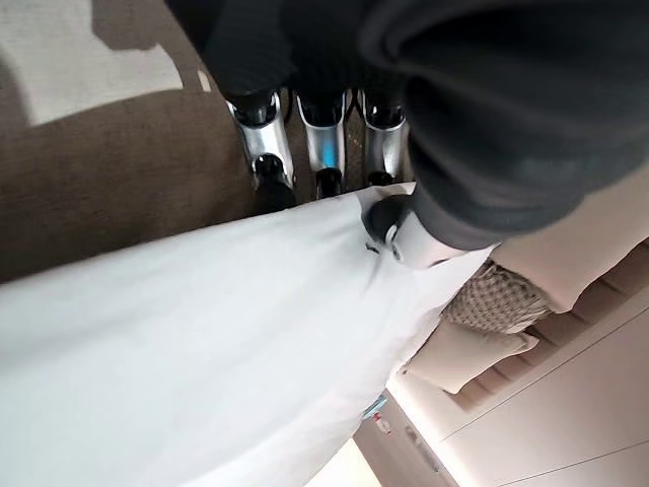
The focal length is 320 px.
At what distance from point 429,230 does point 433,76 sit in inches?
2.57

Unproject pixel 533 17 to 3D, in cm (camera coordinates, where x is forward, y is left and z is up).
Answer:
(6.4, -4.1, 5.0)

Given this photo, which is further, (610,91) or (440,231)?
(440,231)

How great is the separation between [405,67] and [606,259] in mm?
1148

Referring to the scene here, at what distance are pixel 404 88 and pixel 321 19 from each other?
30mm

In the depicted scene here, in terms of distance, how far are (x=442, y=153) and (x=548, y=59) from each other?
0.03 m

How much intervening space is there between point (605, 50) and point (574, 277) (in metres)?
1.15

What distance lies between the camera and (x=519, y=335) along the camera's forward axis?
3.816 ft

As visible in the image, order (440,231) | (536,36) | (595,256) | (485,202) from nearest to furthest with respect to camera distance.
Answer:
(536,36)
(485,202)
(440,231)
(595,256)

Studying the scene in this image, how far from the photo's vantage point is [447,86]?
7.5 centimetres

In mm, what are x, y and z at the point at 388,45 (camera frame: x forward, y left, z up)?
(76, -14, 52)

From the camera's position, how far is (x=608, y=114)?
66mm

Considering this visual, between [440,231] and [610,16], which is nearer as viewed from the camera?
[610,16]

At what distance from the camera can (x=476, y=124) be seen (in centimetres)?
7.7

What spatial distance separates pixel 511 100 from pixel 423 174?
0.111 ft

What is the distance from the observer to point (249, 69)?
0.12 m

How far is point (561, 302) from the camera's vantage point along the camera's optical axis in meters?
1.02

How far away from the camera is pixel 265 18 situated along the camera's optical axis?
96 millimetres

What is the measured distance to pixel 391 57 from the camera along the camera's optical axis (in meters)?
0.08

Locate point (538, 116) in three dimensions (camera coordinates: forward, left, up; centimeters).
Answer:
(6.8, -4.4, 3.1)

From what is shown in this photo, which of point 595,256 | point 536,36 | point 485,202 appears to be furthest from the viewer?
point 595,256

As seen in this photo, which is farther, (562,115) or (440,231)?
(440,231)

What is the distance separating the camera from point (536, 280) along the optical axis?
1.02m
